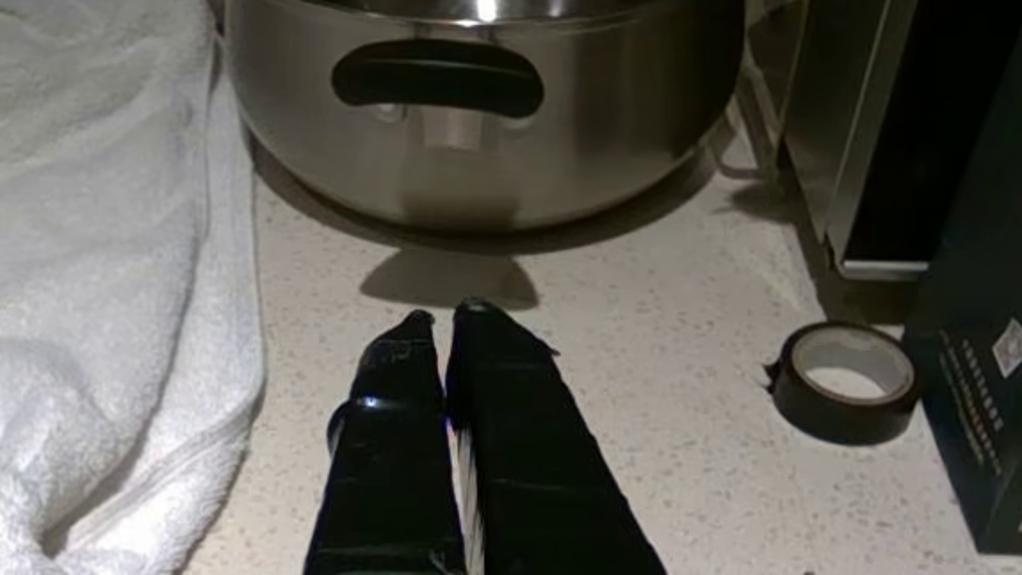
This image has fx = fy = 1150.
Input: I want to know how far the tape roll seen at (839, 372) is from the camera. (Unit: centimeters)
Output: 45.1
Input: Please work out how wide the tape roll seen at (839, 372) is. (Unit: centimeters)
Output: 5.4
